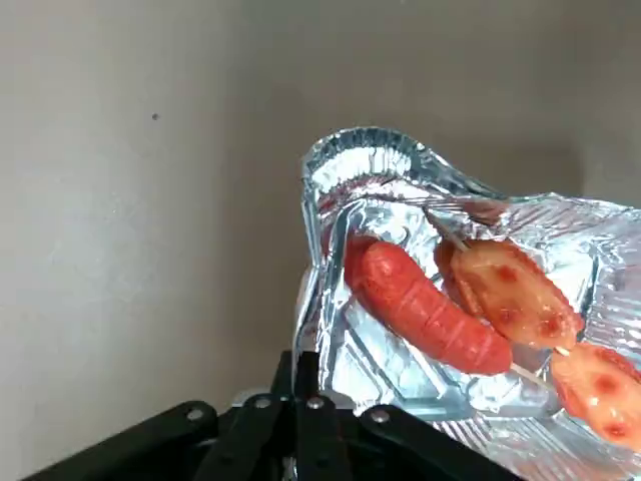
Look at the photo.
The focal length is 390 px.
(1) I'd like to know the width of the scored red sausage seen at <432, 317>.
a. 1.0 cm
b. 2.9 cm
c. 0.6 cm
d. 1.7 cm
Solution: b
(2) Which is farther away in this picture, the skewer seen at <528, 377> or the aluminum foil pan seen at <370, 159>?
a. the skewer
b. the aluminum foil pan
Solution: a
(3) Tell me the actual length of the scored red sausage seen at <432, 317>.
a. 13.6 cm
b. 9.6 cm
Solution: b
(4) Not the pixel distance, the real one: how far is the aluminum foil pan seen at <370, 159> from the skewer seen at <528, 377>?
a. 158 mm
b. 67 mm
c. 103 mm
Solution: a
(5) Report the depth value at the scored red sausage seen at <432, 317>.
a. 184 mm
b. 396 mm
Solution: a
